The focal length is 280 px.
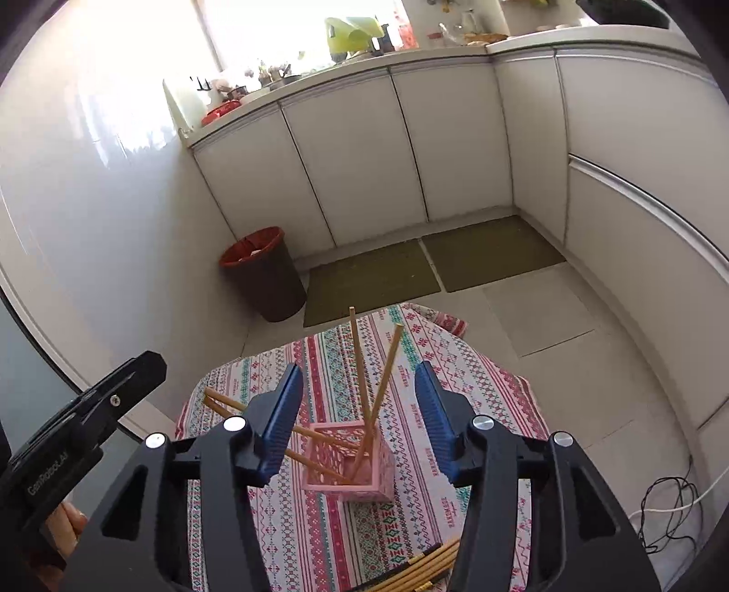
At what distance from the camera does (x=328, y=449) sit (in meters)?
0.279

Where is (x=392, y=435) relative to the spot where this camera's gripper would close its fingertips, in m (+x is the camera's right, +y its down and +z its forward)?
(0.043, 0.145, 0.218)

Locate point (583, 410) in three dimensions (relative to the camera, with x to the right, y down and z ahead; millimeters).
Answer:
(520, 255, 460)

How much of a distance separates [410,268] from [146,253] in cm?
90.6

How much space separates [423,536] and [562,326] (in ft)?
2.239

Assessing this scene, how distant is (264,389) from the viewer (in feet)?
1.530

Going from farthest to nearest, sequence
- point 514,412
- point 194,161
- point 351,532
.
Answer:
point 194,161 → point 514,412 → point 351,532

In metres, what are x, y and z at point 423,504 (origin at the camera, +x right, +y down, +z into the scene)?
(0.075, 0.240, 0.260)

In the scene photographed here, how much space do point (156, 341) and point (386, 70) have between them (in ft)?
3.600

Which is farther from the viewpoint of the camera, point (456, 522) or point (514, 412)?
point (514, 412)

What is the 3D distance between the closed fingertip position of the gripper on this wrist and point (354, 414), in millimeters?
290

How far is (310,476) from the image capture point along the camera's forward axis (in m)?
0.239

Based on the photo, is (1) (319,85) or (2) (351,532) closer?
(2) (351,532)

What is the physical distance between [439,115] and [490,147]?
0.247m

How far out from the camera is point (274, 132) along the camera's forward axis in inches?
33.52

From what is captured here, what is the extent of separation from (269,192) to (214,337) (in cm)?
58.4

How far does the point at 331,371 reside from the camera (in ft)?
1.486

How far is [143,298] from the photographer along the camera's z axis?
0.563 metres

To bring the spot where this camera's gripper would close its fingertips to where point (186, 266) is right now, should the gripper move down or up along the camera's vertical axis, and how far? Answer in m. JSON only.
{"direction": "up", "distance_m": 0.148}

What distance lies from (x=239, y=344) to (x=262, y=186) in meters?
0.616

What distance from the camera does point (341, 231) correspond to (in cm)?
114.0

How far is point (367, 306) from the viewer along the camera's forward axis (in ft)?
3.195

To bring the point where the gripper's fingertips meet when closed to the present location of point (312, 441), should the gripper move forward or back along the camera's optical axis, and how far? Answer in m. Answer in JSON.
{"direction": "forward", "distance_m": 0.138}

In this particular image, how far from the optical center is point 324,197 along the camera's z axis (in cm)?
103.5

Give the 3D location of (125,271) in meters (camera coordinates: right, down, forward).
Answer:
(-0.579, -0.074, 0.514)

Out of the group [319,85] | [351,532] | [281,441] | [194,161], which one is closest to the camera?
[281,441]

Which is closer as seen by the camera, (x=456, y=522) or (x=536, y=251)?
(x=456, y=522)
